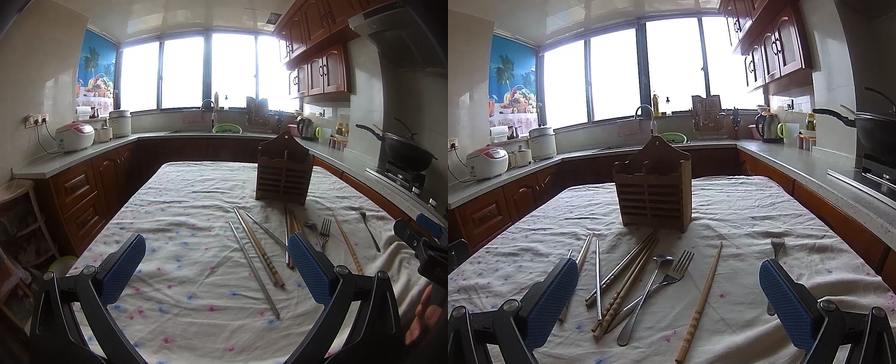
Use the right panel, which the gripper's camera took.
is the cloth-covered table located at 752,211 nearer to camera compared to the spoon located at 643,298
No
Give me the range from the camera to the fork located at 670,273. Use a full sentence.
From the viewpoint of this photo, the fork located at 670,273 is 0.294m away.
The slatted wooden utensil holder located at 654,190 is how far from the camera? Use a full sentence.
The slatted wooden utensil holder located at 654,190 lies at roughly 0.418m from the camera.
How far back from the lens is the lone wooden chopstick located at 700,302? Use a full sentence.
Seen from the camera, the lone wooden chopstick located at 700,302 lies at a depth of 0.231m.
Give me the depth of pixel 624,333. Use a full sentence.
The range from the camera to pixel 624,333 is 0.189m.
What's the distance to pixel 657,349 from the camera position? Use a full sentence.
Pixel 657,349 is at a depth of 0.169m.
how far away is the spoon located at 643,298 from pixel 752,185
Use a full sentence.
The real-world distance between pixel 752,185 and the spoon located at 643,298 is approximately 0.533m.
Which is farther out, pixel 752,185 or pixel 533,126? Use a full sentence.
In this photo, of pixel 752,185 and pixel 533,126, the more distant one is pixel 533,126.
